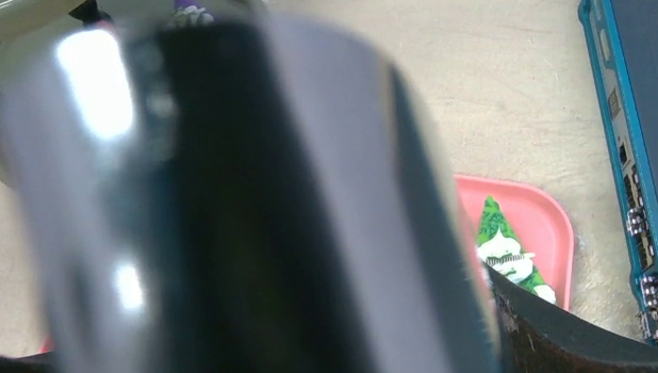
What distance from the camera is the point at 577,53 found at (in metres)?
0.32

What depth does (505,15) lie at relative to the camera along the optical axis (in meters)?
0.35

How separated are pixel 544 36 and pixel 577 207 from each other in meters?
0.14

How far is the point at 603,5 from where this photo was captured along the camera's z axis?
0.931 ft

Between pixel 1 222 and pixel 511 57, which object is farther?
pixel 1 222

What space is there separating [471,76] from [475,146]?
0.06 meters

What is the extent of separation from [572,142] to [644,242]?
8.6 centimetres

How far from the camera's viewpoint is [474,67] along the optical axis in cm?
33.7

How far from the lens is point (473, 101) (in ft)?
1.06

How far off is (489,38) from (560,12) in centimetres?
5.8

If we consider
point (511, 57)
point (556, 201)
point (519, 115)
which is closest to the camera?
point (556, 201)

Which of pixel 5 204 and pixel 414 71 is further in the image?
pixel 5 204

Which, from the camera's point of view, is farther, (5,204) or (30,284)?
(5,204)

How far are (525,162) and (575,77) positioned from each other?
0.08 meters

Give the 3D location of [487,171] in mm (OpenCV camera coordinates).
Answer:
(104, -10, 298)

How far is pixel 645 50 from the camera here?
262 millimetres

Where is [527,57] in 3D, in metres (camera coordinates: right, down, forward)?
(0.145, -0.094, 0.330)

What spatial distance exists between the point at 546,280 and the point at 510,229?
0.04 meters

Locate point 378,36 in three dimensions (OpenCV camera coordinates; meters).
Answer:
(0.040, -0.118, 0.370)

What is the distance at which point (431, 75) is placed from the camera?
1.122 ft

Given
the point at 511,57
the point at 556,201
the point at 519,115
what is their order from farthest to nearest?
1. the point at 511,57
2. the point at 519,115
3. the point at 556,201

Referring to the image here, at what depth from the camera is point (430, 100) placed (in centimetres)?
33.2

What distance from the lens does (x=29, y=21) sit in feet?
0.83
